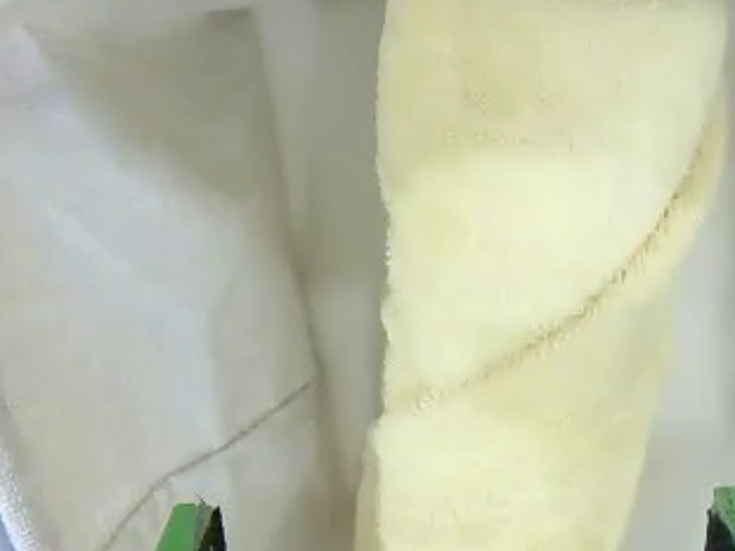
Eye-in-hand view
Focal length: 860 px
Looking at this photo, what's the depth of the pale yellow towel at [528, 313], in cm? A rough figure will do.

18 cm

